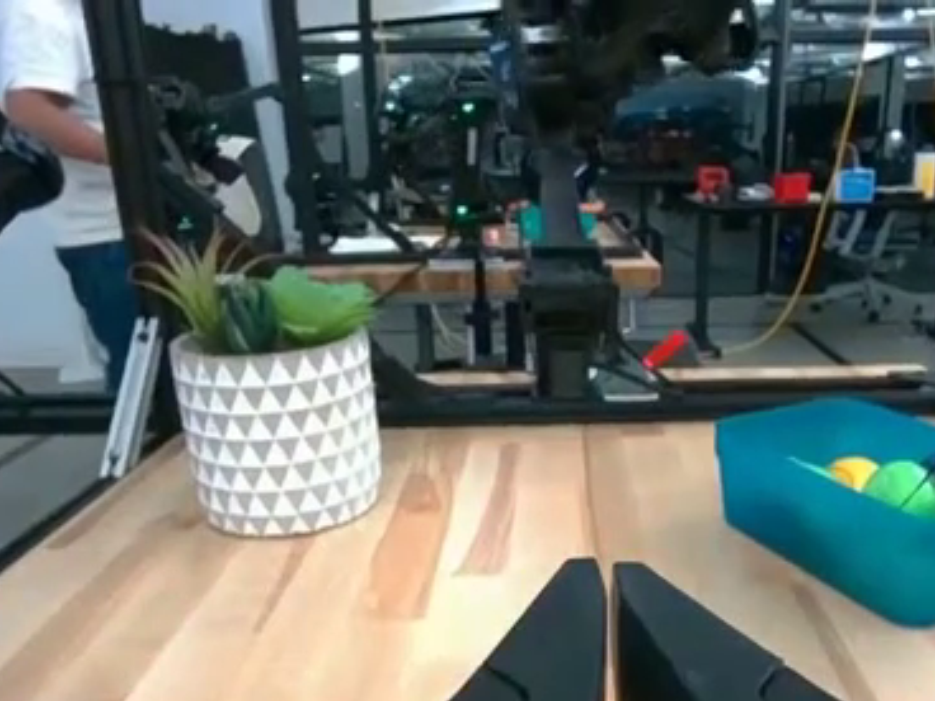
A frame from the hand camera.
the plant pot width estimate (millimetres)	122
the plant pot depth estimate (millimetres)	529
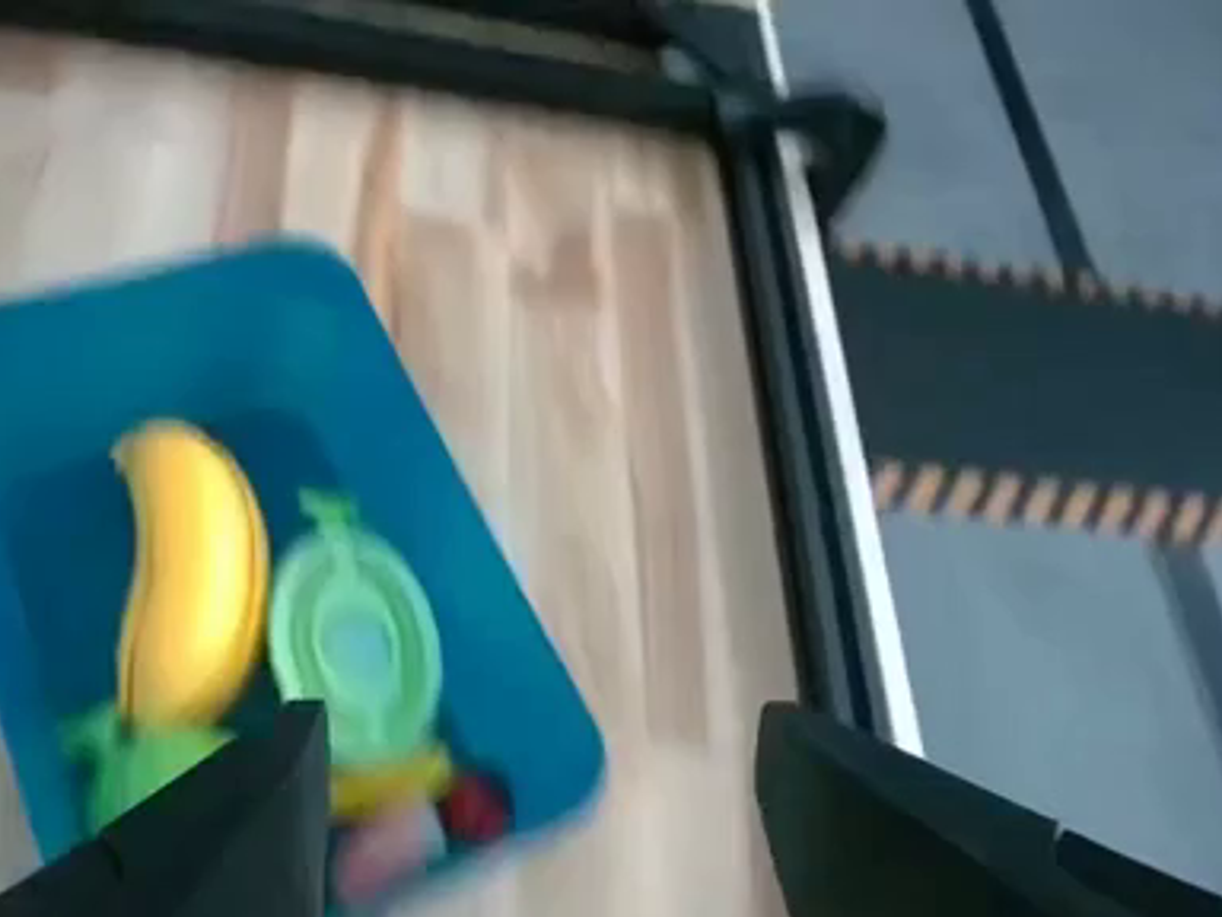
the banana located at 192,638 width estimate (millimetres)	37
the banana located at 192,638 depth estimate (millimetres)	284
